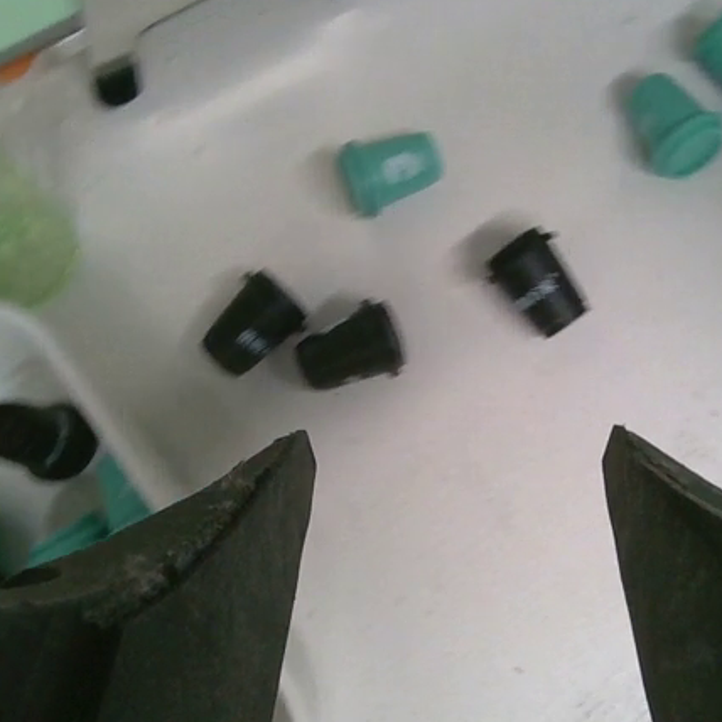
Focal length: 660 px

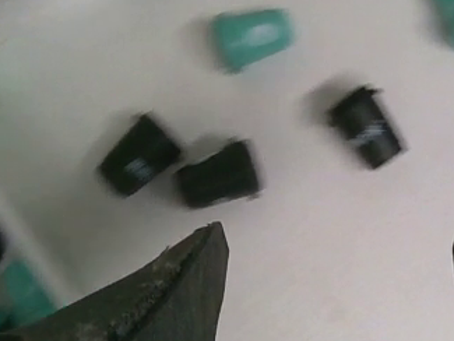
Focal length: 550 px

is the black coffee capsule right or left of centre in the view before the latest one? Right.
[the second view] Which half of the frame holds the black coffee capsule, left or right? Right.
